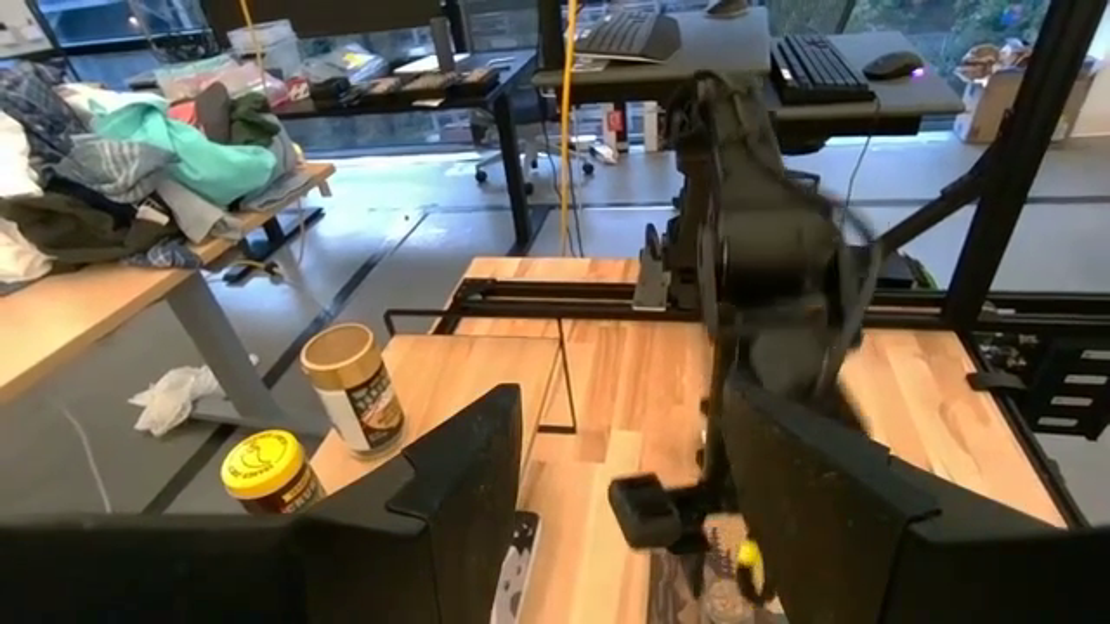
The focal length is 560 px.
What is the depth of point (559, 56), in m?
1.11
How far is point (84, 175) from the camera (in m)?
1.01
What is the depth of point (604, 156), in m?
3.19
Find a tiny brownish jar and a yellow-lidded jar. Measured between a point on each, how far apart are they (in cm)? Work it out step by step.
Tiny brownish jar: at (340, 356), depth ≈ 46.2 cm
Yellow-lidded jar: at (267, 475), depth ≈ 35.4 cm
Gap across the image ≈ 6.9 cm
Depth gap = 46.2 - 35.4 = 10.8 cm
Straight-line distance = sqrt(gap across the image^2 + depth gap^2) = sqrt(6.9^2 + 10.8^2) = 12.8 cm
